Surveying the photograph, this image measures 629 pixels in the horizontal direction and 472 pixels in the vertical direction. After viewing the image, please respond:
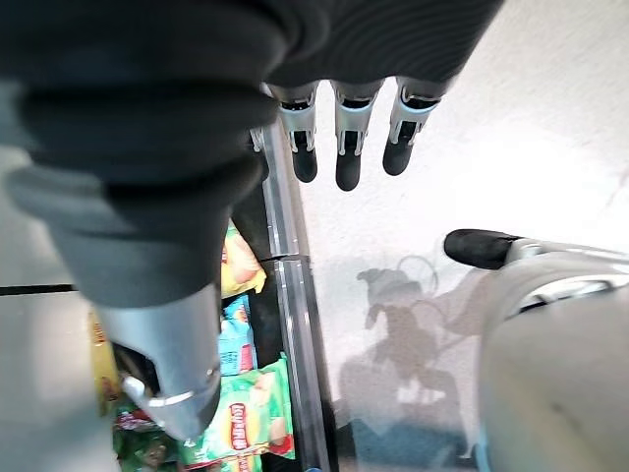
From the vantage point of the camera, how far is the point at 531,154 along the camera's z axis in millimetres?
608

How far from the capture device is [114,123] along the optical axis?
44mm

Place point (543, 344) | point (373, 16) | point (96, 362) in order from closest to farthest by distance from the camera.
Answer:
point (373, 16) < point (543, 344) < point (96, 362)

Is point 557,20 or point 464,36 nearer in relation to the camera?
point 464,36

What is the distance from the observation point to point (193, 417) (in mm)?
81

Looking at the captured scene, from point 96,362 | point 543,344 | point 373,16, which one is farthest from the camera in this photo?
point 96,362

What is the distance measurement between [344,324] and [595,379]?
0.538 meters

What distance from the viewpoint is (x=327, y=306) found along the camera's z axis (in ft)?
2.202

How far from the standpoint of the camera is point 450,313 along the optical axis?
0.633 meters

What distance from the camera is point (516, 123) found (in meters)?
0.612

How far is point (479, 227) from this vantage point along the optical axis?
2.049ft

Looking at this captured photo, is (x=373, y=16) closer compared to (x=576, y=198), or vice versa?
(x=373, y=16)

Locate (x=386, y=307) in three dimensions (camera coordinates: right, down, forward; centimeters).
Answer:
(18.3, 11.8, 65.3)

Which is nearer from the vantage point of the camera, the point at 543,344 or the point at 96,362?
the point at 543,344

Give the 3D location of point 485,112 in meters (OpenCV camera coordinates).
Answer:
(0.368, -0.275, 0.620)

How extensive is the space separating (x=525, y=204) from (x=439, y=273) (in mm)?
210

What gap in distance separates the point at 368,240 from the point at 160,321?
624 millimetres

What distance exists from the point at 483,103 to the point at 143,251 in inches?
29.48

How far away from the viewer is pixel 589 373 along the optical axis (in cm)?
14.2

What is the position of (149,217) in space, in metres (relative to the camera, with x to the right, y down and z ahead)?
(-0.025, -0.005, 0.051)

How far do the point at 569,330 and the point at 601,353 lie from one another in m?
0.024

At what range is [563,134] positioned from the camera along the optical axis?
0.599 m

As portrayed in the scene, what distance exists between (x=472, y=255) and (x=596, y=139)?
352mm
